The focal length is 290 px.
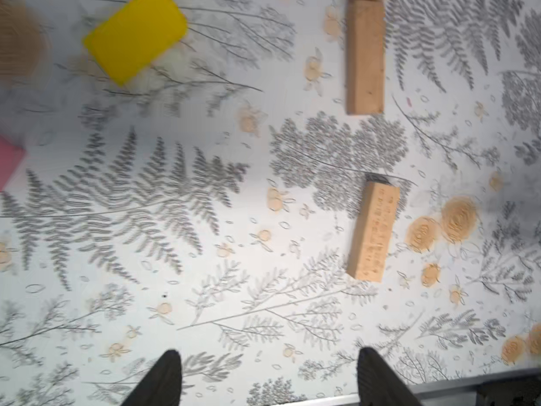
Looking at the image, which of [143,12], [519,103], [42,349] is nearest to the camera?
[143,12]

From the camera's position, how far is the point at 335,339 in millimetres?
257

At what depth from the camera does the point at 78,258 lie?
194 millimetres

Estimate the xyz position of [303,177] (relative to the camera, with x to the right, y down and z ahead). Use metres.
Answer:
(0.026, -0.019, 0.228)

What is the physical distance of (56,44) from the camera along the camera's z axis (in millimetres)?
175

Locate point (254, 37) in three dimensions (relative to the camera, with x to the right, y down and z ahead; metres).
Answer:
(-0.011, -0.110, 0.204)

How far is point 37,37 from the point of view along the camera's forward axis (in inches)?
6.75

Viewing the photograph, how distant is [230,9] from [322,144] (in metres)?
0.111

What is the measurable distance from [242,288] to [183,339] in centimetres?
5.6

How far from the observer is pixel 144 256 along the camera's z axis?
0.672 feet

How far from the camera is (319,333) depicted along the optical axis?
25.2 centimetres

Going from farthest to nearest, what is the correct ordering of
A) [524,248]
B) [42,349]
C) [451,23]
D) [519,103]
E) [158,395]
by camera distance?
[524,248] → [519,103] → [451,23] → [42,349] → [158,395]

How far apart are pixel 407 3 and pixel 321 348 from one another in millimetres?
274

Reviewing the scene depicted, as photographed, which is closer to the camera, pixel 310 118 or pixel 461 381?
pixel 310 118

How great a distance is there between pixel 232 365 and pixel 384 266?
0.143 meters

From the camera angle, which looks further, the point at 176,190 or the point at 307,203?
the point at 307,203

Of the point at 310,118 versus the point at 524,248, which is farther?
the point at 524,248

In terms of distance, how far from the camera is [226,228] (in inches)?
8.57

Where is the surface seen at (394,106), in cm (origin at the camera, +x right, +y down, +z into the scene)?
(10.2, -7.4, 24.0)

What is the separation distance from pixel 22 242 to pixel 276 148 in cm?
17.8

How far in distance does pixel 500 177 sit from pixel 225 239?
0.865ft

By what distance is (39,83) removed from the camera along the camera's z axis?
0.175m

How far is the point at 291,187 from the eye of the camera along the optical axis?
227mm
